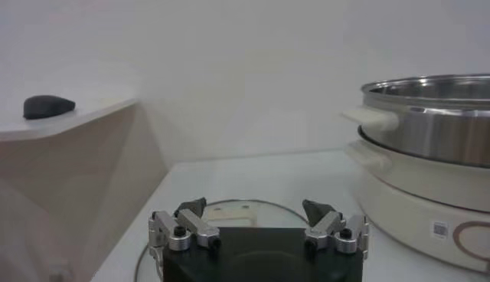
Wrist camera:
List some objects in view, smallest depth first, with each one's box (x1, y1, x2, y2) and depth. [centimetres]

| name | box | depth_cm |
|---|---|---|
| white electric steamer pot | [343, 74, 490, 273] | 30.4 |
| black computer mouse | [23, 95, 76, 120] | 46.5 |

